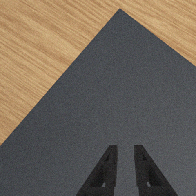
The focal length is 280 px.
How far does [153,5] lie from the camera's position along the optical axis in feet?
0.856

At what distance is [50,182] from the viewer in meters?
0.251

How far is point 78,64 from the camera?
263 millimetres

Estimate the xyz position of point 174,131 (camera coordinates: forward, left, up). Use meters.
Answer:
(0.241, -0.069, -0.030)

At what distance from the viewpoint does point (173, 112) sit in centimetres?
24.3

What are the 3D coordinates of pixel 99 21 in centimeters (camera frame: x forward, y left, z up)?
(26.7, -0.2, 7.3)

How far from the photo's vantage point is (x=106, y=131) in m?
0.250

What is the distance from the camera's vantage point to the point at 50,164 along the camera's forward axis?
25.3cm

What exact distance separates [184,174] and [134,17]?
0.153 m

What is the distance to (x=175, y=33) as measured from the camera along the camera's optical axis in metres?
0.254

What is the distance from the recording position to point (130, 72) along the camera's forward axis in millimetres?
255

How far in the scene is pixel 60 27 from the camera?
0.891 feet

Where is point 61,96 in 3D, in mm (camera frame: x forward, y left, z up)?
(261, 33, 1)
